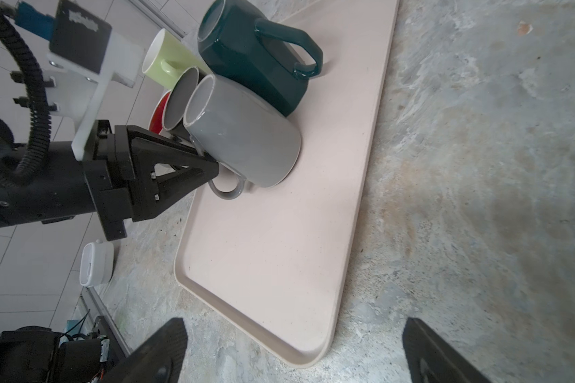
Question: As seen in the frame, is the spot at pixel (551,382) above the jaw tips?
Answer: No.

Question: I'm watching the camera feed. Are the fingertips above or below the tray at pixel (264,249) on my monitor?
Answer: Below.

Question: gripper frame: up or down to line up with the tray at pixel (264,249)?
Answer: Down.

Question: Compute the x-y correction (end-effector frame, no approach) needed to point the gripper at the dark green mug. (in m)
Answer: 0.053 meters to the left, then 0.108 meters up.

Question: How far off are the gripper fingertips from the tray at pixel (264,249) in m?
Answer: About 0.168 meters.

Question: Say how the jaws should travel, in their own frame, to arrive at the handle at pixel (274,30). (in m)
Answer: 0.022 meters to the left, then 0.124 meters up, then 0.207 meters forward.

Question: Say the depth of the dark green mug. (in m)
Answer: About 0.232 meters.

